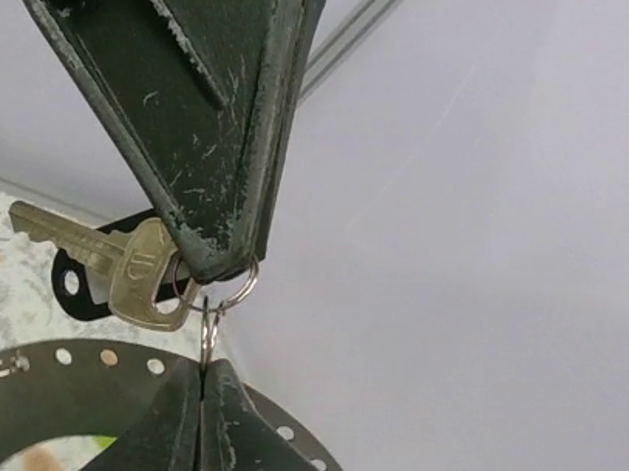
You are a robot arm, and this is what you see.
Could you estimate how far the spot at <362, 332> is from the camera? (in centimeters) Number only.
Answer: 85.8
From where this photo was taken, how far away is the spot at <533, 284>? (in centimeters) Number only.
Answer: 76.0
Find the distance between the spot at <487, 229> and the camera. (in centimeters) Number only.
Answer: 80.6
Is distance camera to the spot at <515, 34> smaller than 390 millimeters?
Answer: No.
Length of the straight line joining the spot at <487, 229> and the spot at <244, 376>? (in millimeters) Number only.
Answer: 383
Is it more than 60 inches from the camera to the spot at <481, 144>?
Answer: No.
